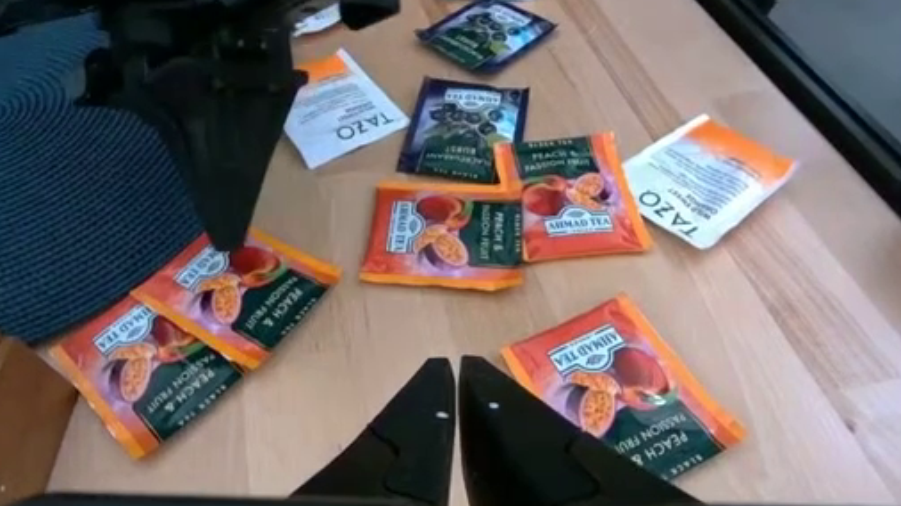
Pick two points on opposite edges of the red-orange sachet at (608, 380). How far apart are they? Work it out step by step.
Actual size ≈ 7.3 cm
Endpoints: (560, 325), (687, 469)
Size in the image = √((687 − 560)² + (469 − 325)²) = 192 px
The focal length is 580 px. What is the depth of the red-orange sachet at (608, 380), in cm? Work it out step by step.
Distance from the camera = focal length × actual size ÷ size in the image = 580 × 7.3 ÷ 192 = 22.1 cm
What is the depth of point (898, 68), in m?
1.354
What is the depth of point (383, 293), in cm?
27.2
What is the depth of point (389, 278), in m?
0.273
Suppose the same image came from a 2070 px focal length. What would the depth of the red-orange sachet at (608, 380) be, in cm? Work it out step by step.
Distance from the camera = focal length × actual size ÷ size in the image = 2070 × 7.3 ÷ 192 = 78.7 cm
